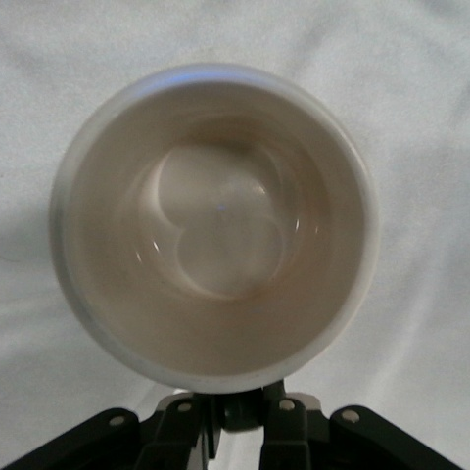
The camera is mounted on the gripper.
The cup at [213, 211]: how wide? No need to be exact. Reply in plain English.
The real-world width of the cup at [213, 211] is close to 7 inches.
